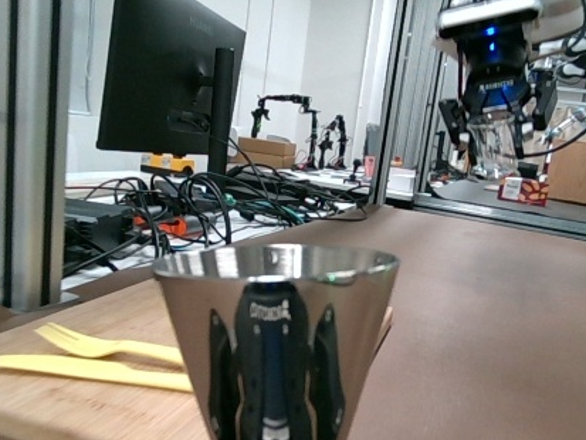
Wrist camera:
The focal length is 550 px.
What's the distance from my viewpoint to pixel (562, 383)? Roughly is fine. Approx. 45cm.
What distance is there between pixel (317, 349) and pixel (173, 63)? Roughly is fine. Approx. 108cm.
What's the depth of pixel (380, 230) in this frame? Roughly is fine. Approx. 117cm.
what is distance of pixel (480, 41) to the camera
Roughly is fine. Approx. 55cm.
At what distance from the camera does pixel (173, 63) appear? Roughly is fine. Approx. 110cm.
Distance from camera: which is greater, pixel (393, 371) or pixel (196, 202)? Pixel (196, 202).
Say the depth of pixel (317, 349). Roughly is fine. Approx. 10cm.
